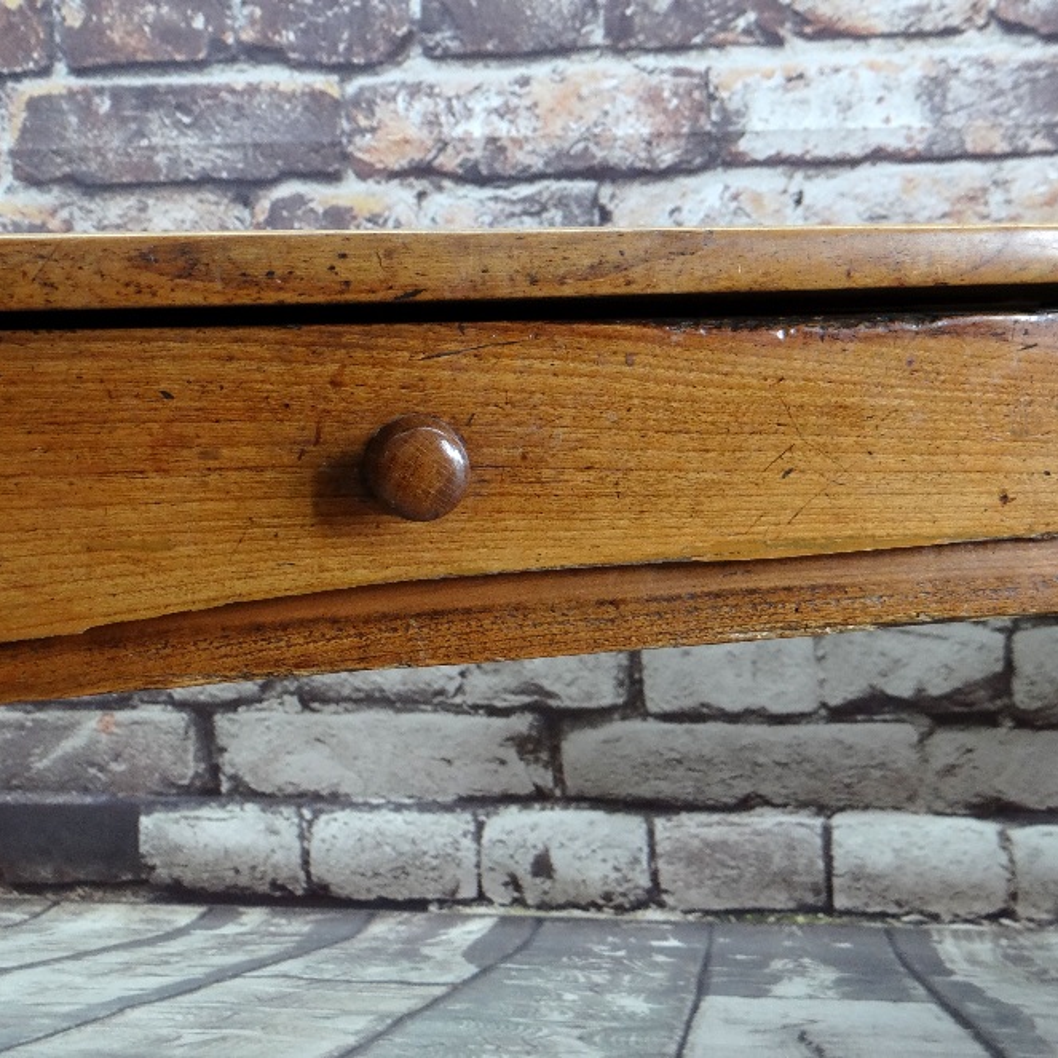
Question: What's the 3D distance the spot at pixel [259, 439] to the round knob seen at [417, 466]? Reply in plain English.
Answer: Roughly 5.9 cm in a straight line.

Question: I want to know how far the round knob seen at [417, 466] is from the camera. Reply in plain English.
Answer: The round knob seen at [417, 466] sits about 50.6 cm away.

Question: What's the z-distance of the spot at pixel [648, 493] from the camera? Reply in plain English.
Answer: 52.8 cm or so.

